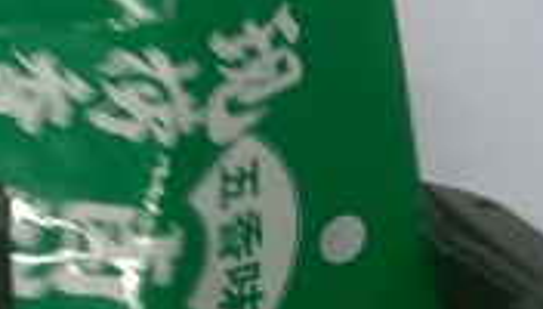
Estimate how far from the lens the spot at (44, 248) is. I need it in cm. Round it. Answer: About 13 cm
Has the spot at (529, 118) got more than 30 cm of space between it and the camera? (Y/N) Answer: N
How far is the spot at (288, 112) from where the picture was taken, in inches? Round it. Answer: About 5 in
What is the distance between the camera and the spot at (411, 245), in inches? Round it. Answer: About 4 in
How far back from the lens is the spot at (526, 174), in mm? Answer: About 160 mm
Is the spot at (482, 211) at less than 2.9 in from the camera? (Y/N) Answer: N
